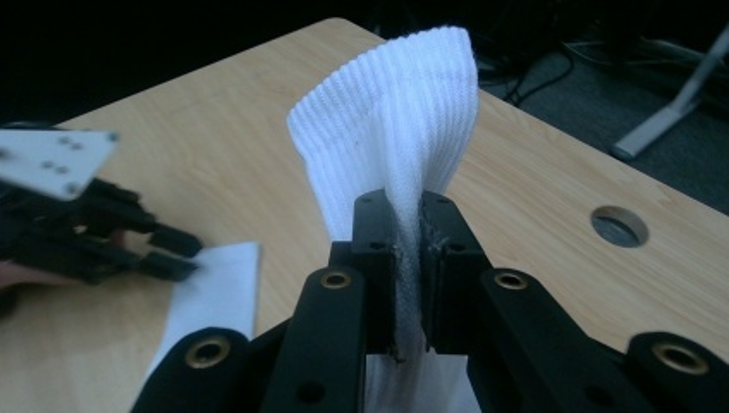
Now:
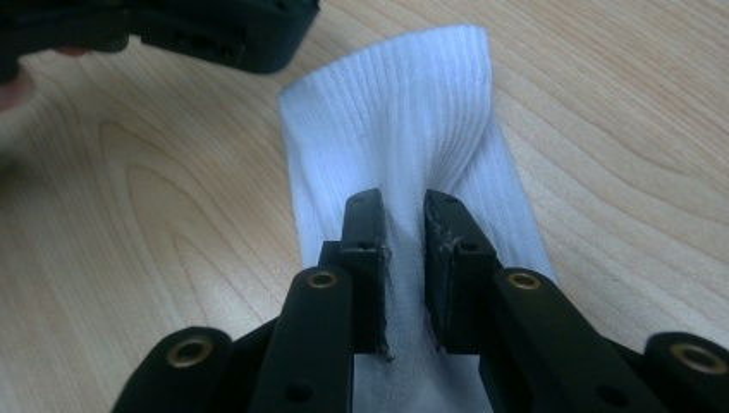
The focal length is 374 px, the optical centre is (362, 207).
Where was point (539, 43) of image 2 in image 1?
[288, 244]
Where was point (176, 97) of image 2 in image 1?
[140, 247]
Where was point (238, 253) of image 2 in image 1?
[149, 314]
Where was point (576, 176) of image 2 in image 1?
[282, 294]
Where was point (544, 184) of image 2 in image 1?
[270, 296]
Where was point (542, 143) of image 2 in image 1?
[275, 281]
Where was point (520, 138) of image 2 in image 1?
[268, 279]
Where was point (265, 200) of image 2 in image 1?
[166, 294]
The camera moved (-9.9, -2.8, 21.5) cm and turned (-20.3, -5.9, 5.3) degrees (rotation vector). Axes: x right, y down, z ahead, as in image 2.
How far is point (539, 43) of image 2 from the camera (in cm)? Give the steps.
Same point in image 1: (288, 244)
Lens distortion: small
Corrected for the turn = (288, 244) rotated by (20.3, 5.9, -5.3) degrees = (324, 115)
Shift in x = 324 - 539 = -215 px
Pixels from centre = 324 - 362 = -38 px
Depth = (focal length * move right - pixels from centre * move ahead) / shift = (374 * (-9.9) - (-38) * 21.5) / (-215) = (-3702.6 - (-817)) / (-215) = -2885.6 / (-215) = 13.4 cm
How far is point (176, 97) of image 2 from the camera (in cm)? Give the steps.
Same point in image 1: (140, 247)
Lens distortion: small
Corrected for the turn = (140, 247) rotated by (20.3, 5.9, -5.3) degrees = (185, 132)
Shift in y = 132 - 97 = 35 px
Pixels from centre = 132 - 207 = -75 px
Depth = (focal length * move down - pixels from centre * move ahead) / shift = (374 * (-2.8) - (-75) * 21.5) / 35 = (-1047.2 - (-1612.5)) / 35 = 565.3 / 35 = 16.2 cm
